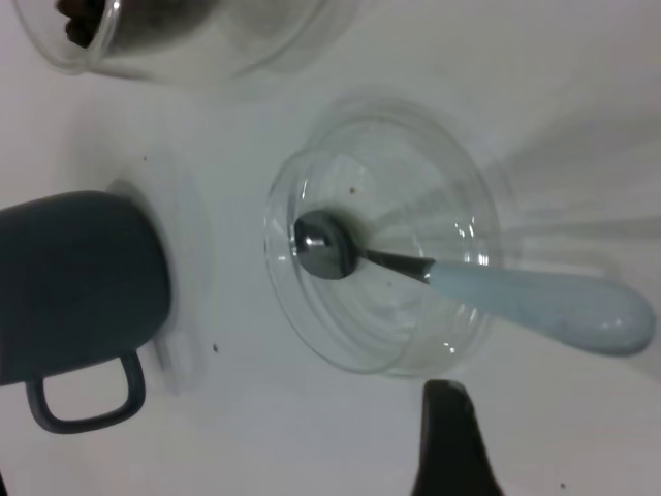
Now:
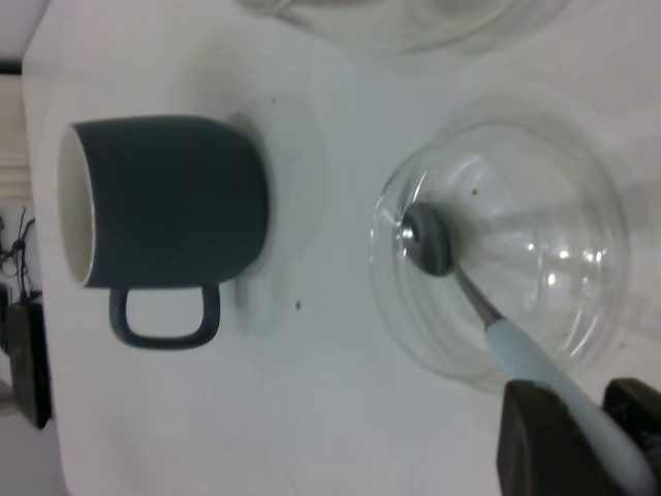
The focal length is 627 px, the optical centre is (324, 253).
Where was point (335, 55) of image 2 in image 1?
[185, 104]
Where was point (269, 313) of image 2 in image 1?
[192, 364]
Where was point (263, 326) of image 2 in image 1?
[191, 378]
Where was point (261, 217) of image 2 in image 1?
[161, 273]
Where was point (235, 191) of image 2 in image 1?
[128, 254]
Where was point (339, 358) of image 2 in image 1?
[263, 385]
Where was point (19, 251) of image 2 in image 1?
out of view
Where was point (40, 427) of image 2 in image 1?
out of view
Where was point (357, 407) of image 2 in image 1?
[292, 428]
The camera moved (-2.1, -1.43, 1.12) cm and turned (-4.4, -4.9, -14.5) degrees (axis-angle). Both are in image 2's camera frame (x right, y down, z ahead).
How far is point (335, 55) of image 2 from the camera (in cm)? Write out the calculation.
In image 1: (185, 104)
Lens distortion: small
Corrected for the turn = (185, 104) rotated by (4.4, 4.9, 14.5) degrees = (285, 31)
Parallax in x = 285 − 335 = -50 px
Pixels from centre = 285 − 324 = -39 px
Depth = (focal length × move right − pixels from centre × move ahead) / parallax = (627 × (-2.1) − (-39) × 1.12) / (-50) = (-1316.7 − (-43.68)) / (-50) = -1273.02 / (-50) = 25.5 cm
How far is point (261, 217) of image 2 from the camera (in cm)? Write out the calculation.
In image 1: (161, 273)
Lens distortion: small
Corrected for the turn = (161, 273) rotated by (4.4, 4.9, 14.5) degrees = (222, 191)
Parallax in x = 222 − 261 = -39 px
Pixels from centre = 222 − 324 = -102 px
Depth = (focal length × move right − pixels from centre × move ahead) / parallax = (627 × (-2.1) − (-102) × 1.12) / (-39) = (-1316.7 − (-114.24)) / (-39) = -1202.46 / (-39) = 30.8 cm
